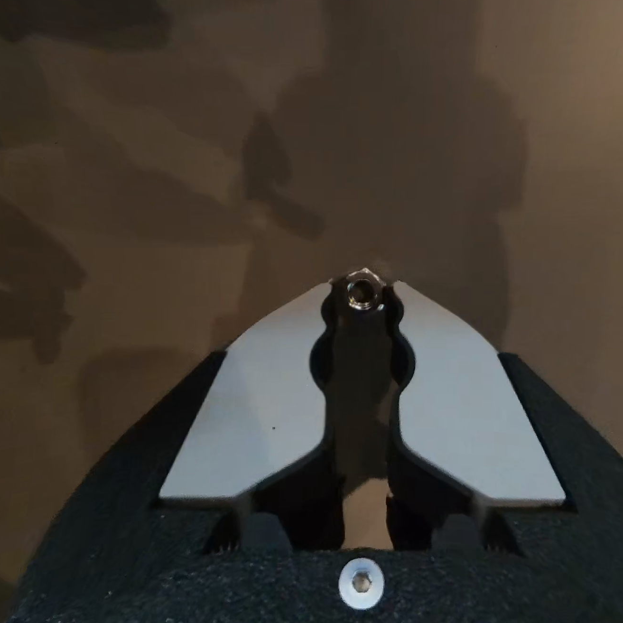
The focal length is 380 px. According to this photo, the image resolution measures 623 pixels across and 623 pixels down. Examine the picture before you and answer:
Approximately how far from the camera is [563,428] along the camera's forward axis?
0.219 feet

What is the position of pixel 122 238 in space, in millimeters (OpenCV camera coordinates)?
(-71, -28, 160)

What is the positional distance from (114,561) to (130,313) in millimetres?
123

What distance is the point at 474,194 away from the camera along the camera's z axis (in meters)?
0.130

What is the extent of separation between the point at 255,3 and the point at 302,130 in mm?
41

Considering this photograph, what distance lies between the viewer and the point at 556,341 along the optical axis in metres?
0.134

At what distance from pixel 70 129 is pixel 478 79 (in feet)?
0.479

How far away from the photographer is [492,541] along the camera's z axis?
0.190ft

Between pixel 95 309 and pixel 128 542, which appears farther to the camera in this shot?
pixel 95 309

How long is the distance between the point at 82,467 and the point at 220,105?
16.8 cm

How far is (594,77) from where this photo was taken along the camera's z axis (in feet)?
0.376

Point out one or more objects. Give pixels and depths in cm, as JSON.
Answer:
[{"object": "nut", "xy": [363, 291], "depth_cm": 14.0}]

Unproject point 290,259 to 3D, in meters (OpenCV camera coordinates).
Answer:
(-0.007, -0.020, 0.149)

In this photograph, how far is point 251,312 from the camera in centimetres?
15.7

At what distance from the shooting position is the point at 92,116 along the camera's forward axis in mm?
152

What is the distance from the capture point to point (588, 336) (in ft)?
0.431
